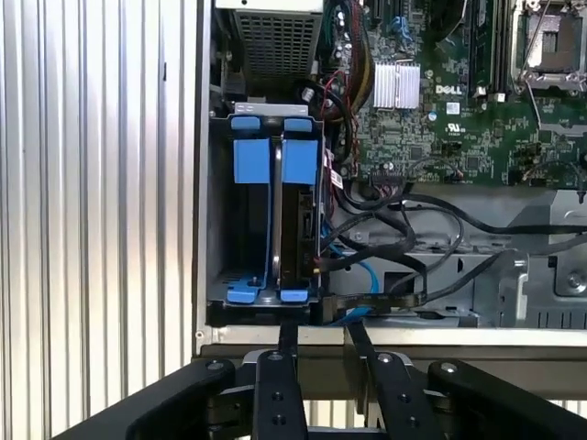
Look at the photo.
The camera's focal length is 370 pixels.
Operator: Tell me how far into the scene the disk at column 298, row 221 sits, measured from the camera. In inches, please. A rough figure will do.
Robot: 9 in.
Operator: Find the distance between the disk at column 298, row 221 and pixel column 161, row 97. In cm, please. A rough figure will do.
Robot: 24 cm.
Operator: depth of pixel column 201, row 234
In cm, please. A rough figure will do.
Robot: 21 cm.
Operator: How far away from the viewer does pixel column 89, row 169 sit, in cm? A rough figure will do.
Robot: 37 cm.
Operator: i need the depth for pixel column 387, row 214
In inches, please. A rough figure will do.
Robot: 14 in.
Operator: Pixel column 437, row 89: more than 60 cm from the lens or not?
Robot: No.
